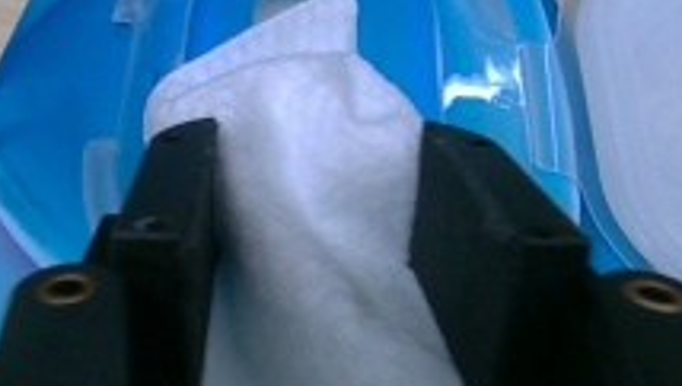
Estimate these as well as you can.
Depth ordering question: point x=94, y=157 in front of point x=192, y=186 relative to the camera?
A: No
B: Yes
A
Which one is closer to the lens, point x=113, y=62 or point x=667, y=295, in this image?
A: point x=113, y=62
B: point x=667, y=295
B
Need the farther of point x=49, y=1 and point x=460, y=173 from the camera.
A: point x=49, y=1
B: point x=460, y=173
A
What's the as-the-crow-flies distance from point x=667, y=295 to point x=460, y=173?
1.0 in
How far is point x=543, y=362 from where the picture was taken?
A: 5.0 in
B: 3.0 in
B
